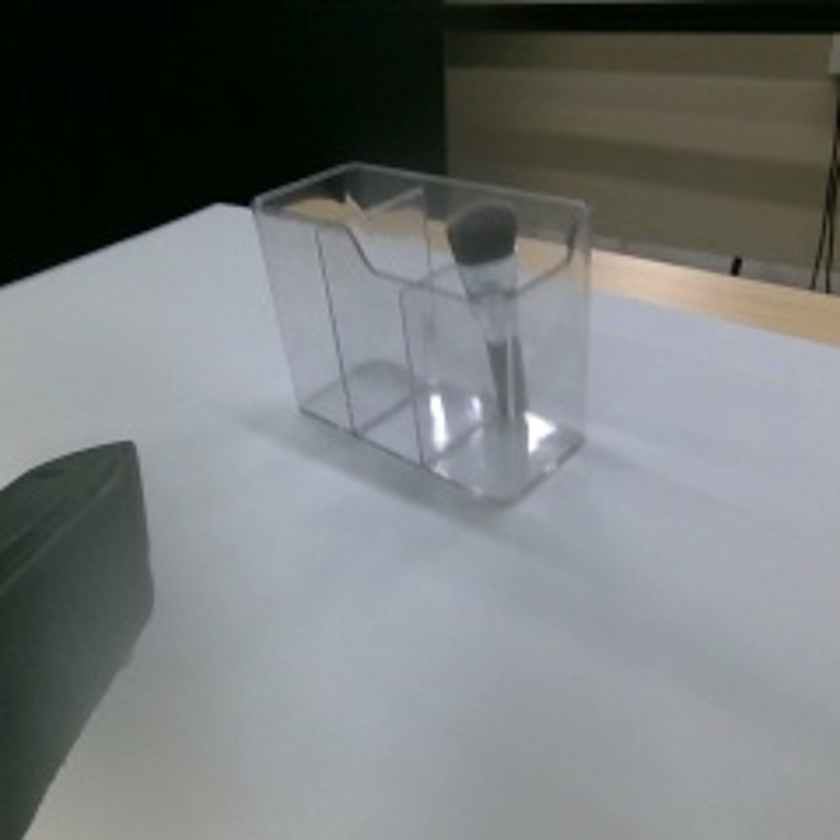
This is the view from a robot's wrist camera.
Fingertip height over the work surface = 0.122 m.
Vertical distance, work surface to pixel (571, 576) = 0.000 m.
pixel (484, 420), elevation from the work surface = 0.039 m.
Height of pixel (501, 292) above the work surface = 0.087 m.
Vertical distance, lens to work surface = 0.190 m.
